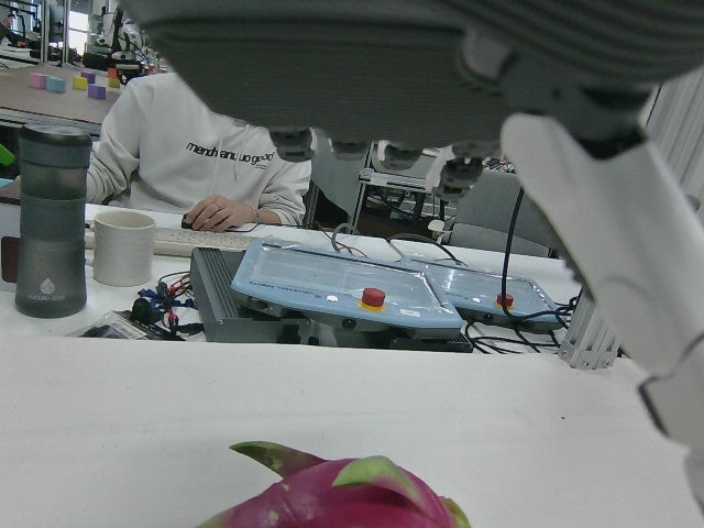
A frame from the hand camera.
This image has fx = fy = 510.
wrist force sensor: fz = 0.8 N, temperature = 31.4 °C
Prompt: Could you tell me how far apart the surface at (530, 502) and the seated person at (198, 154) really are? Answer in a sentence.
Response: The direct distance between the surface at (530, 502) and the seated person at (198, 154) works out to 1139 mm.

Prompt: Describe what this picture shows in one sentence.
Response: A pink dragon fruit lies on a white table beneath part of a robot, while a person in a white hoodie sits behind a desk with a mug, a bottle and two blue-edged panels with red buttons.

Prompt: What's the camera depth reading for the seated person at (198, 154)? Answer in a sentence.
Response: The distance from the camera to the seated person at (198, 154) is 1290 mm.

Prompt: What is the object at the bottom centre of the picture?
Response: A dragon fruit

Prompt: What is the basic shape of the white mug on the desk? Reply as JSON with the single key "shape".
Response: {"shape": "cylinder"}

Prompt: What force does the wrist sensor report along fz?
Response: The wrist sensor reports a force of 0.8 N along fz.

